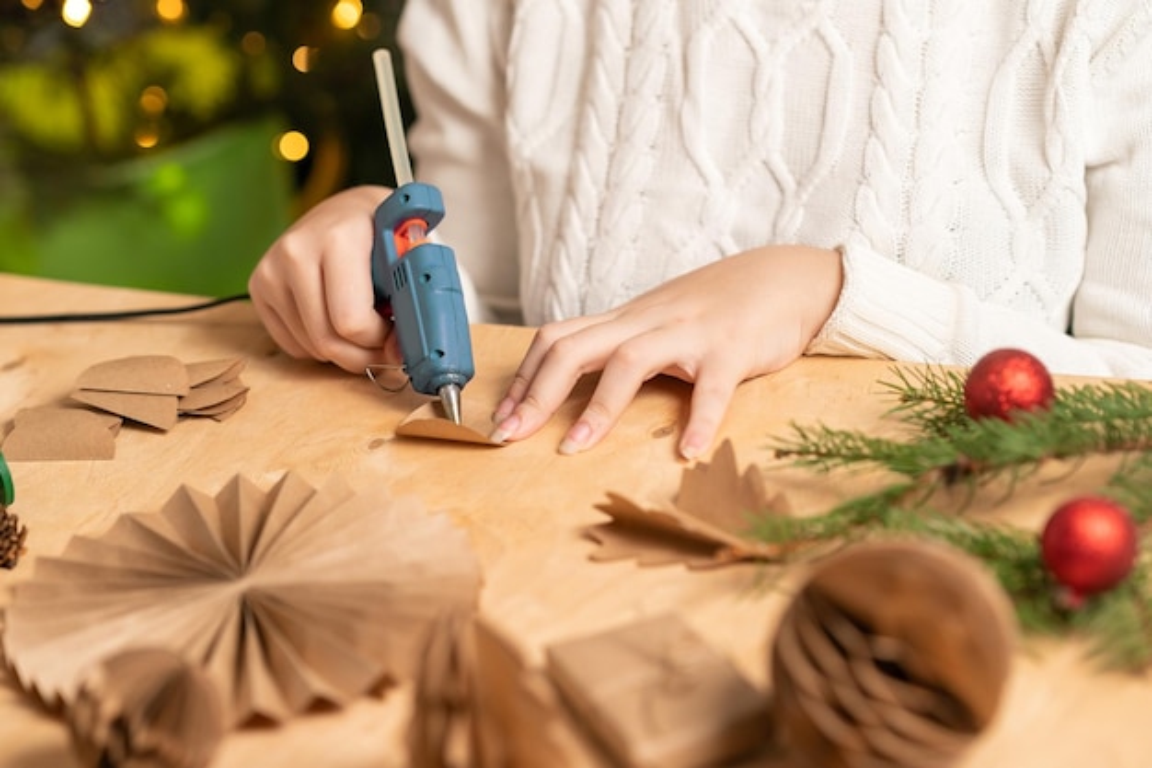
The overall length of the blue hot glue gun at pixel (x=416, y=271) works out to 19 cm.
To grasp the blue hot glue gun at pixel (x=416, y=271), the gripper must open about 4 cm.
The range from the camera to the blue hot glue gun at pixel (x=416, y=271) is 98 cm.
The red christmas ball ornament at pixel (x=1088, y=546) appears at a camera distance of 70 cm.
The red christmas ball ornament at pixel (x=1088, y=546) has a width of 4 cm.
